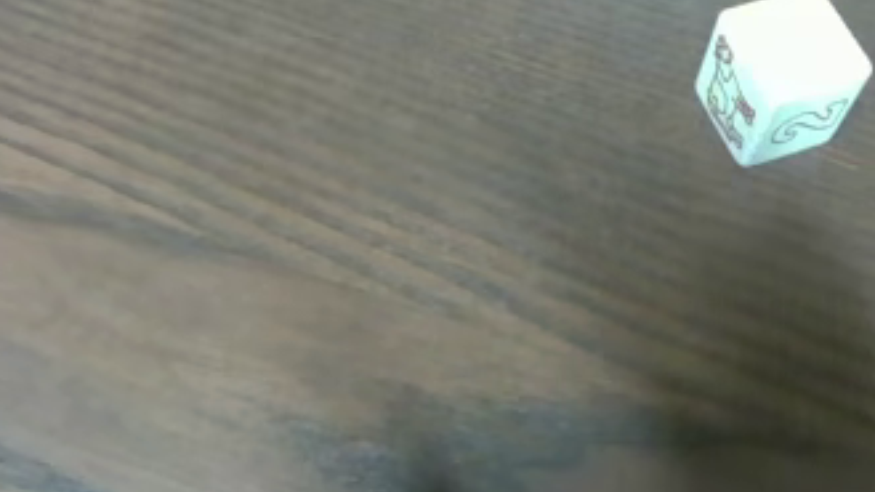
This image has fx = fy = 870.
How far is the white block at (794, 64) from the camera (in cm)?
21.5
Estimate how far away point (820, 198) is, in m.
0.227
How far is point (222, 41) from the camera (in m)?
0.239
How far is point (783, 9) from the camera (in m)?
0.215
